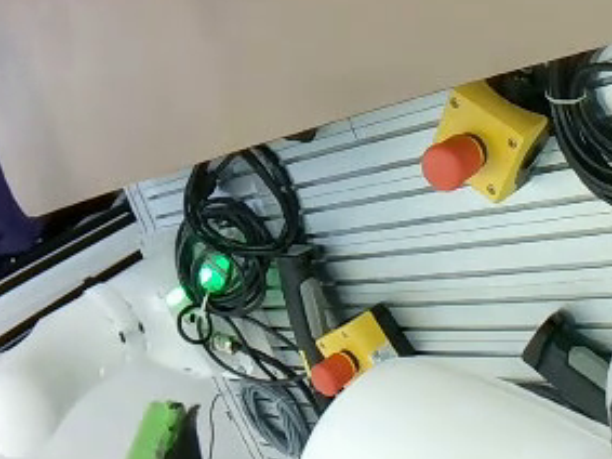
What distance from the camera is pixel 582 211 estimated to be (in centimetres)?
61.5

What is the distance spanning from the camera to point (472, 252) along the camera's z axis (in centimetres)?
73.1

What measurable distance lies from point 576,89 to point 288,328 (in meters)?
0.54

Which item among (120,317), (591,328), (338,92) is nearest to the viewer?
(338,92)

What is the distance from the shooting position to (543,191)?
25.02 inches

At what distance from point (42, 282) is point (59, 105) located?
1790mm

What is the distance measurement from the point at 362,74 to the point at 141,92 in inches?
11.86

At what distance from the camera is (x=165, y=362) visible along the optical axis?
1043 millimetres

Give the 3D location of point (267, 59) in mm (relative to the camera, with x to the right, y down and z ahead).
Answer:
(-32, -133, 610)

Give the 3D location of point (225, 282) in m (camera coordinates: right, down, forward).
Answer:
(-0.101, 0.066, 0.978)

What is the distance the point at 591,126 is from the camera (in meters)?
0.55

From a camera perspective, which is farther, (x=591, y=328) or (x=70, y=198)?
(x=70, y=198)

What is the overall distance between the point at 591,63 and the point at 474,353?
14.38 inches

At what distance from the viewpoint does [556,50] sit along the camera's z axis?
42.6 cm

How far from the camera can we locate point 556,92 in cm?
54.5

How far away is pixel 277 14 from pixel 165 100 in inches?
7.94

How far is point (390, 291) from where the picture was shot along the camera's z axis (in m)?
0.84

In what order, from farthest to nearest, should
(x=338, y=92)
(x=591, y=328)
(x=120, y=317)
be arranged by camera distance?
(x=120, y=317) > (x=591, y=328) > (x=338, y=92)

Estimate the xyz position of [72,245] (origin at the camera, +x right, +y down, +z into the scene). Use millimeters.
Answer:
(-819, 61, 2672)

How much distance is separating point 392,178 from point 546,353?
0.739ft

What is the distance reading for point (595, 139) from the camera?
54.7cm

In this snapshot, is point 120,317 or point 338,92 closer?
point 338,92
